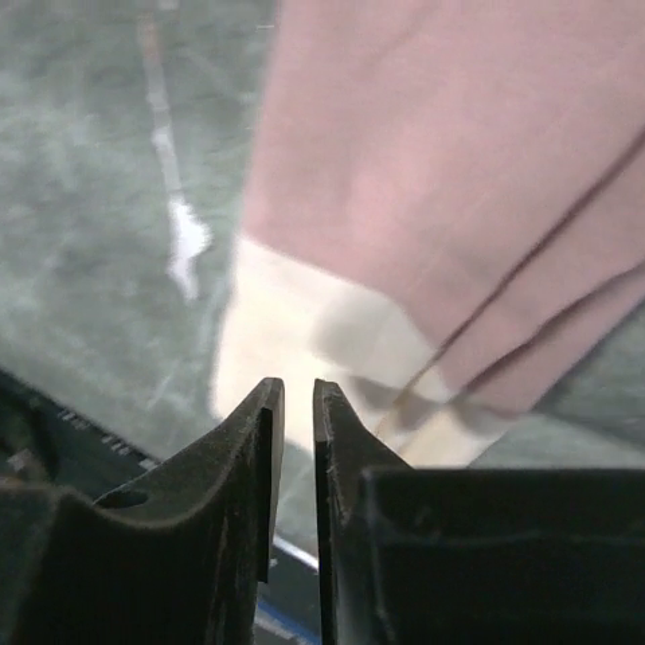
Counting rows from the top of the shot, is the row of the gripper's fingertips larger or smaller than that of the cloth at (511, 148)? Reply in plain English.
The row number is larger for the gripper's fingertips.
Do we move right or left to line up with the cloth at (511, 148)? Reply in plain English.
Easy: right.
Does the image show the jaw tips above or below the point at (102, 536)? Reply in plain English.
The jaw tips appear above the point at (102, 536) in the image.
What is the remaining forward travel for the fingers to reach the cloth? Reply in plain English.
About 0.010 meters, forward only.
